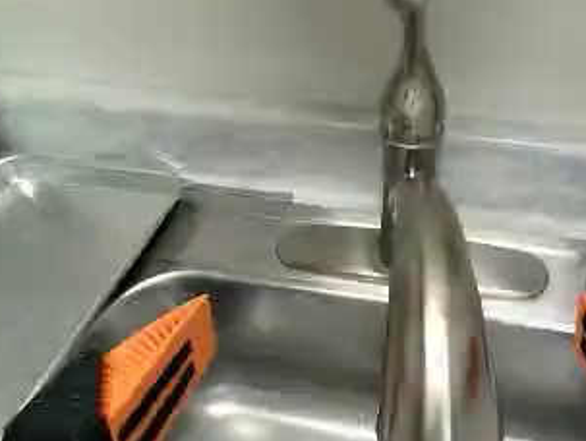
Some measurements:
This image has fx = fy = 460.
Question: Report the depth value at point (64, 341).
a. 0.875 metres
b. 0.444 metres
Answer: b. 0.444 metres

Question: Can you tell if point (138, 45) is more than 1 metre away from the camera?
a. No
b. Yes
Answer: a. No

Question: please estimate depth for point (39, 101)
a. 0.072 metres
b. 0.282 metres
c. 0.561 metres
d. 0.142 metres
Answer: c. 0.561 metres

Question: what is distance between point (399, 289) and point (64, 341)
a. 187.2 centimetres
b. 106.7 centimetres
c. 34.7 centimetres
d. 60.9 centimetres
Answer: c. 34.7 centimetres

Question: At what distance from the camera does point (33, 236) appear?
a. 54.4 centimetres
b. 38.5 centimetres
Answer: a. 54.4 centimetres

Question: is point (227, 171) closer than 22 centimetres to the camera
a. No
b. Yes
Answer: a. No

